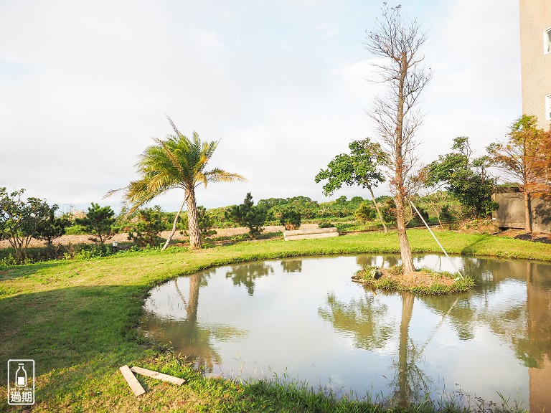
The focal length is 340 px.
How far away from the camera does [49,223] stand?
16.8 m

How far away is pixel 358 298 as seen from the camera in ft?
29.4

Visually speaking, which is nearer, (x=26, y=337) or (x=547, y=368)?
(x=547, y=368)

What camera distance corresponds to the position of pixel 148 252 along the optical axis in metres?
17.7

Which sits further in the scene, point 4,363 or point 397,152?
point 397,152

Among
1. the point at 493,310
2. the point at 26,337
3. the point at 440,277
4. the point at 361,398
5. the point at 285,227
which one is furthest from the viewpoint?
the point at 285,227

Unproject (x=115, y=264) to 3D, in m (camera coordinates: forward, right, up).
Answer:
(14.35, -6.71, -2.43)

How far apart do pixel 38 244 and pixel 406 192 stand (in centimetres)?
1943

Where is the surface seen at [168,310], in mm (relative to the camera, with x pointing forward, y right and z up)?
(8555, -2689, -2599)

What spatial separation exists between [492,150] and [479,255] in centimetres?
707

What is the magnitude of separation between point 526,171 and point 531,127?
2014 millimetres

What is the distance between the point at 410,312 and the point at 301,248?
9.34 m

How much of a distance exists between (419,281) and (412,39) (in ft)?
23.0

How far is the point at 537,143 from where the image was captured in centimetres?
1517

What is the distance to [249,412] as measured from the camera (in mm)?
4016

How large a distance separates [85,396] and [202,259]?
1085 cm

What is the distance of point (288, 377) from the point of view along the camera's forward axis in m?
5.00

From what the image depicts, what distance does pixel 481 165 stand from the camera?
20984 millimetres

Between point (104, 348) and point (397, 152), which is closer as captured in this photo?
point (104, 348)

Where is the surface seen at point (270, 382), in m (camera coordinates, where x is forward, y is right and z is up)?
(4.77, -0.08, -2.46)

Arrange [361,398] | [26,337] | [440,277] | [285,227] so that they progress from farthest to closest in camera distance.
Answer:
1. [285,227]
2. [440,277]
3. [26,337]
4. [361,398]

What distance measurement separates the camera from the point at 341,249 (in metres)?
16.3

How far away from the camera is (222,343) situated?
637cm
